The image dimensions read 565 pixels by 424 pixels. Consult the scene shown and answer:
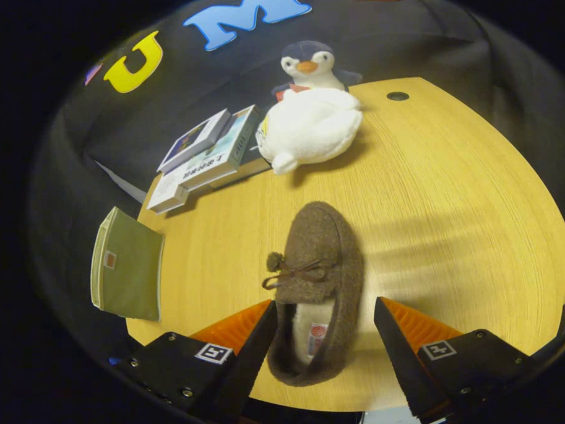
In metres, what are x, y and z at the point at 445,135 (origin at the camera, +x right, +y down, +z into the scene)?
(0.273, -0.165, 0.245)

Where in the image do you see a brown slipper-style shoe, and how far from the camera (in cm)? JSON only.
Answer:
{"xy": [316, 283], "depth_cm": 17.8}

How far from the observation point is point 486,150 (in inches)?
7.56

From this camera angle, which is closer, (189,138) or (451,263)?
(451,263)

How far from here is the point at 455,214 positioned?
0.185 m

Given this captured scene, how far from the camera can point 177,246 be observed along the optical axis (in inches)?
17.16

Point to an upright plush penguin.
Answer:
(309, 65)

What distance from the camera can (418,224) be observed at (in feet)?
0.677

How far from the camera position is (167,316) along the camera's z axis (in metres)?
0.349

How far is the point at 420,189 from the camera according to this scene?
22.7 cm

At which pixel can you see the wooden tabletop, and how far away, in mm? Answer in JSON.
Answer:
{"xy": [468, 196], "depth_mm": 185}

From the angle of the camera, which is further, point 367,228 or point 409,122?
point 409,122

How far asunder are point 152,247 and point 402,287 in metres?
0.544

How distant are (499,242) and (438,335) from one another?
196 mm

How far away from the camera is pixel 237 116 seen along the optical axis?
1.584ft

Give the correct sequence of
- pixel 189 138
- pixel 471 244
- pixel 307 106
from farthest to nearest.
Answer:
pixel 189 138 > pixel 307 106 > pixel 471 244

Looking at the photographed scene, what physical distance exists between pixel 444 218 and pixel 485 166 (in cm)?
14.2

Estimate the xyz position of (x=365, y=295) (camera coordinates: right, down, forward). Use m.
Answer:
(0.090, 0.109, 0.198)

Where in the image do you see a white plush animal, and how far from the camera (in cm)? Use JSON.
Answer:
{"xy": [310, 131], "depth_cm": 26.3}

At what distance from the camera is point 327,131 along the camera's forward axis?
0.844 ft

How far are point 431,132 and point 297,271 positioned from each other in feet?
1.129
